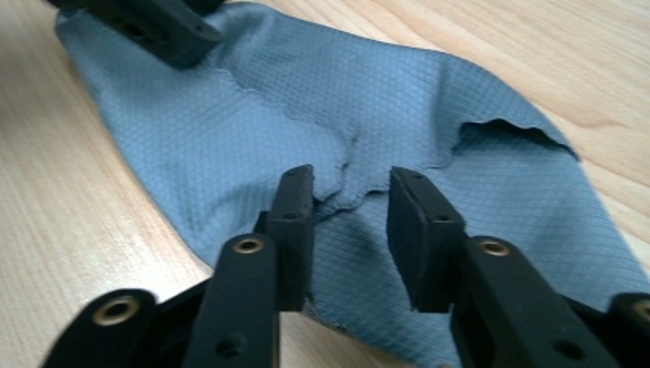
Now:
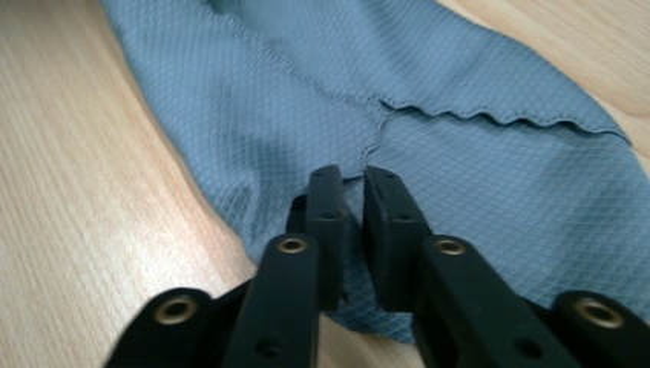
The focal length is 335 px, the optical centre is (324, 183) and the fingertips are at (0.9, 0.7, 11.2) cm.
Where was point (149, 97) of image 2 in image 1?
[120, 144]
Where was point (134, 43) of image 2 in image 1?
[109, 100]
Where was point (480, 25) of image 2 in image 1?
[433, 49]
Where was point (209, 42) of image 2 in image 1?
[181, 90]
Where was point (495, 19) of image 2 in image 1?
[448, 43]
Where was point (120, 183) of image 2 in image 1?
[97, 237]
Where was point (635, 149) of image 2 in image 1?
[586, 161]
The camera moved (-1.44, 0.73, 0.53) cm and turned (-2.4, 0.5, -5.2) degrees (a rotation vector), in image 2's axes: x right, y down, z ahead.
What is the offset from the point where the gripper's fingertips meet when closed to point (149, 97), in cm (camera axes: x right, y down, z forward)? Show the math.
Same point in image 1: (120, 144)
Lens distortion: small
Corrected for the turn = (120, 144) rotated by (2.4, -0.5, 5.2) degrees = (120, 111)
Disparity in x = 120 − 149 = -29 px
Pixels from centre = 120 − 324 = -204 px
Depth = (focal length × move right − pixels from centre × move ahead) / disparity = (335 × (-1.44) − (-204) × 0.53) / (-29) = (-482.4 − (-108.12)) / (-29) = -374.28 / (-29) = 12.9 cm
Right of the camera = (x − centre x) × depth / focal length = (149 − 324) × 12.9 / 335 = -6.7 cm
Down from the camera = (y − centre y) × depth / focal length = (97 − 183) × 12.9 / 335 = -3.3 cm
Offset = (right, down, depth) − fingertips = (-6.7, -3.3, 12.9) − (0.9, 0.7, 11.2) = (-7.6, -4.0, 1.7) cm
If I closed now, would that point be between the fingertips? no
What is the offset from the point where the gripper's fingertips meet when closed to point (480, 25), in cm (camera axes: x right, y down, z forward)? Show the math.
Same point in image 1: (433, 49)
Lens distortion: small
Corrected for the turn = (433, 49) rotated by (2.4, -0.5, 5.2) degrees = (444, 43)
Disparity in x = 444 − 480 = -36 px
Pixels from centre = 444 − 324 = 120 px
Depth = (focal length × move right − pixels from centre × move ahead) / disparity = (335 × (-1.44) − 120 × 0.53) / (-36) = (-482.4 − 63.6) / (-36) = -546 / (-36) = 15.2 cm
Right of the camera ≈ 7.2 cm
Down from the camera ≈ -7.3 cm
Offset = (right, down, depth) − fingertips = (7.2, -7.3, 15.2) − (0.9, 0.7, 11.2) = (6.3, -8.0, 4.0) cm
If I closed now, would that point be between the fingertips? no
